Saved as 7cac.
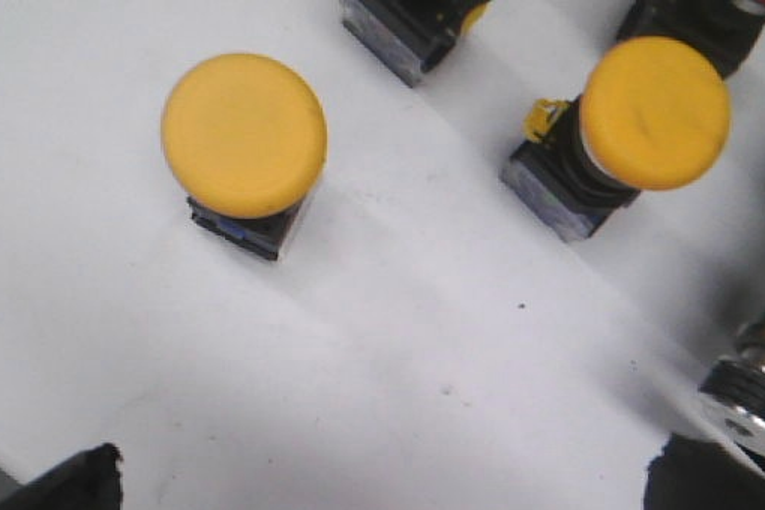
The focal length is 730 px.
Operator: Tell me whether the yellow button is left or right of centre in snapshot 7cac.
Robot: Left
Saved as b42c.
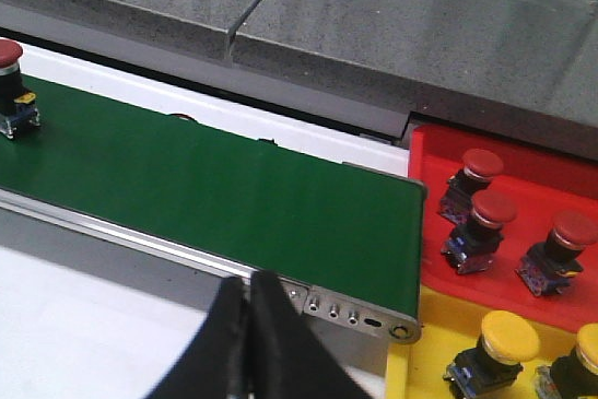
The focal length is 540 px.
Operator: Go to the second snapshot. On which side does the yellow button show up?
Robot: Right
